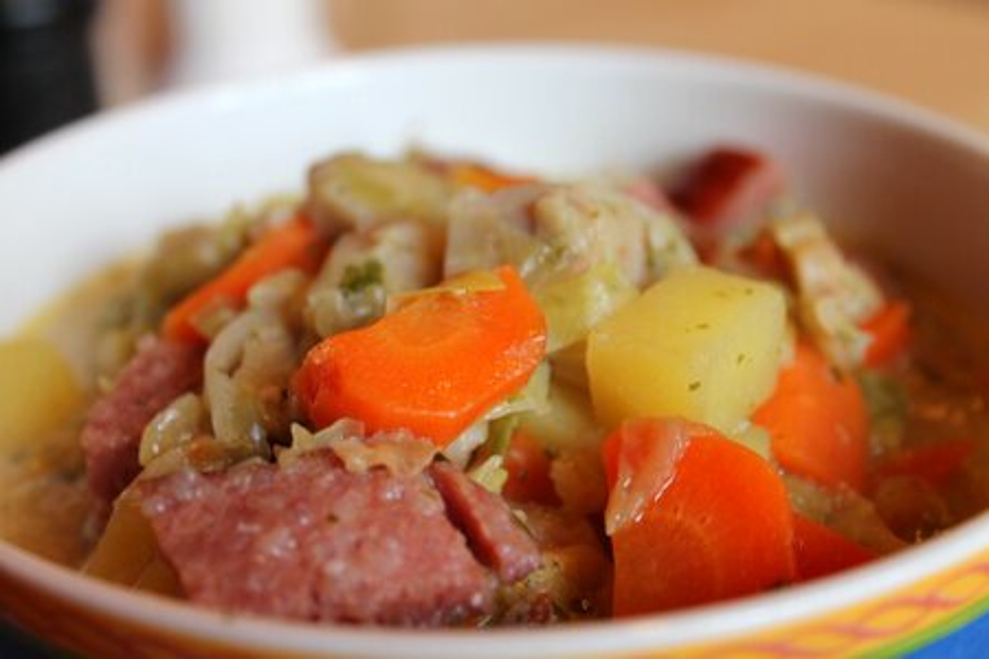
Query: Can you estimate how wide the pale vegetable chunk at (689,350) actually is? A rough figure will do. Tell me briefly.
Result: Maybe 3 cm.
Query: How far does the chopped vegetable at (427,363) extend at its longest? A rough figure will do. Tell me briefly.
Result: around 3 cm
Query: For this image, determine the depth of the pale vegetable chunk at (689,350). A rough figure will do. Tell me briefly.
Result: The depth is 25 cm.
